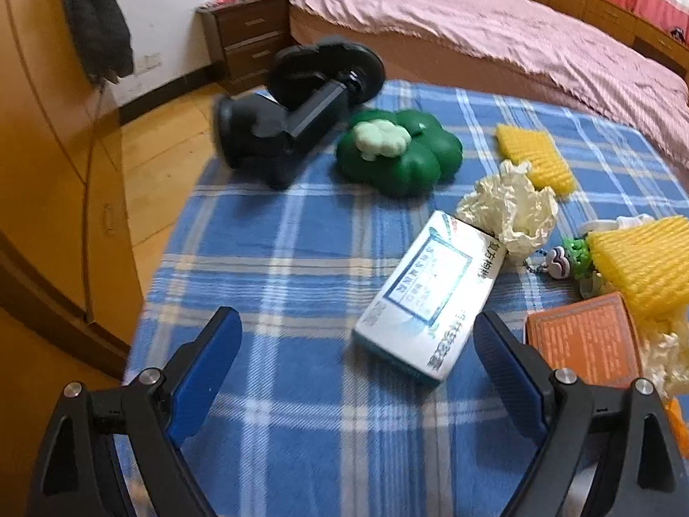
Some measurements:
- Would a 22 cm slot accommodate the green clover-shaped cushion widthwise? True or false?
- True.
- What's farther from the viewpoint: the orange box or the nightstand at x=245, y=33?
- The nightstand.
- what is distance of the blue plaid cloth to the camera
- 12.1 cm.
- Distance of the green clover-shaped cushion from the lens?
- 21.2 cm.
